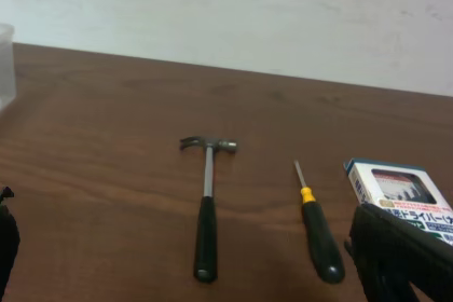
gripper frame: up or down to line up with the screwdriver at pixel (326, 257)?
down
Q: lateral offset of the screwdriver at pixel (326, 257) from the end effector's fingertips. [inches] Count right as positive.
4.6
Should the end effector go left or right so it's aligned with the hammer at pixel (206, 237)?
right
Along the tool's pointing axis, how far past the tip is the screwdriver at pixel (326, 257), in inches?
5.2
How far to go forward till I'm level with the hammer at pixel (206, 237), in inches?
5.8
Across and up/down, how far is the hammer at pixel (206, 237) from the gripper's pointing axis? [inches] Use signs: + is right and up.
0.8, -5.9
